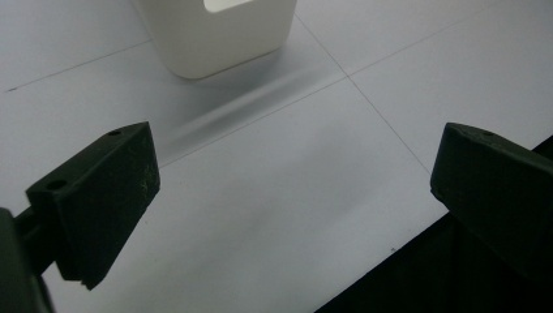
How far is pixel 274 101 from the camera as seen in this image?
0.187m

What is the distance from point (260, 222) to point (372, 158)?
8.0cm

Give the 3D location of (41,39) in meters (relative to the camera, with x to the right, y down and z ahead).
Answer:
(-0.161, -0.080, 0.192)

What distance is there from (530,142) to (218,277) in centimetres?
21.8

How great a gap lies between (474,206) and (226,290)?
0.372 ft

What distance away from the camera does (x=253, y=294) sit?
0.139m

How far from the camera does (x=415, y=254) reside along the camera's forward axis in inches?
6.03

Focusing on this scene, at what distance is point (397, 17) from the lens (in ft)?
0.753

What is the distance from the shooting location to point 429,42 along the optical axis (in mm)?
221

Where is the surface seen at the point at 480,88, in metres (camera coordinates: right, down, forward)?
(0.150, -0.051, 0.207)

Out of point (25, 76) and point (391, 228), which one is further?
point (25, 76)

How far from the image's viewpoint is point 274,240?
0.150 metres

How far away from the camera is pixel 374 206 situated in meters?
0.163

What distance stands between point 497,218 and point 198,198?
0.131m

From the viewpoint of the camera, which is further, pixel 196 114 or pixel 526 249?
pixel 196 114

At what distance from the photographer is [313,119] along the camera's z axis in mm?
184

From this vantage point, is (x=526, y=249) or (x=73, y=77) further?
(x=73, y=77)
